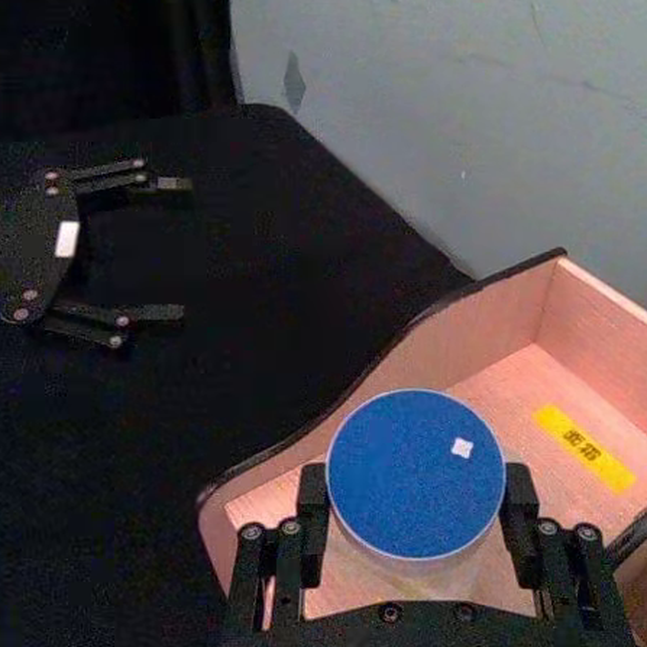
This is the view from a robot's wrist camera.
How wide is the blue lid at pixel (413, 472) from the gripper's point of view?
Options: 8 cm | 5 cm
5 cm
How far from the camera would you say the blue lid at pixel (413, 472) is?
Options: 109 cm | 15 cm | 29 cm | 56 cm
15 cm
